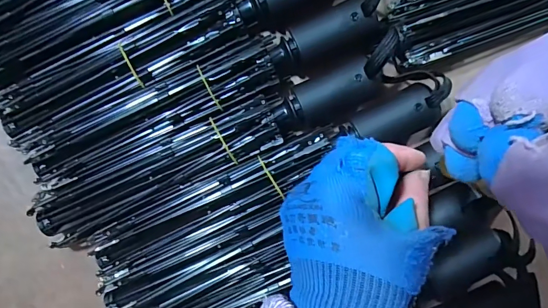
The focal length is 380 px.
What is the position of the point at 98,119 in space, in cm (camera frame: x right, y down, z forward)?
(-12.9, -2.5, 27.2)

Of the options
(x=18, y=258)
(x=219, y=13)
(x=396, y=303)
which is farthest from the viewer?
(x=18, y=258)

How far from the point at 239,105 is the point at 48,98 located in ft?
0.459

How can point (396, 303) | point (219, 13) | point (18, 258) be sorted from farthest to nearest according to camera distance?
1. point (18, 258)
2. point (219, 13)
3. point (396, 303)

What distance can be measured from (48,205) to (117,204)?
0.163ft

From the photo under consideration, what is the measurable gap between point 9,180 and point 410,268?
11.89 inches

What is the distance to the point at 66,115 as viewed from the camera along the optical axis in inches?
10.67

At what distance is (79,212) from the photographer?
0.279 meters

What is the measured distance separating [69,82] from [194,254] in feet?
0.511

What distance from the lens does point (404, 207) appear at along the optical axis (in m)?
0.213

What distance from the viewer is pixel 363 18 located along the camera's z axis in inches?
10.67

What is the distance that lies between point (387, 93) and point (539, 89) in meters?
0.166

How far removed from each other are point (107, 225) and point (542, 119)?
26.6cm

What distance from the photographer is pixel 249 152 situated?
0.279 meters

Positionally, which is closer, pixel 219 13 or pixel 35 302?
pixel 219 13

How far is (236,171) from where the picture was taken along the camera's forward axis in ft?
0.915

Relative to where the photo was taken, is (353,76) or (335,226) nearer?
(335,226)

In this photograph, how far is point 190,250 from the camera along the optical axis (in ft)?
0.901

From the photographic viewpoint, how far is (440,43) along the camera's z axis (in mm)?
277

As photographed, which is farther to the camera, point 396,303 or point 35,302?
point 35,302

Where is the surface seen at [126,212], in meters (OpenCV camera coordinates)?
(-0.110, 0.044, 0.278)

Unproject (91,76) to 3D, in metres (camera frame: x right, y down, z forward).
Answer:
(-0.133, -0.056, 0.270)

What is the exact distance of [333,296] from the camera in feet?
0.641
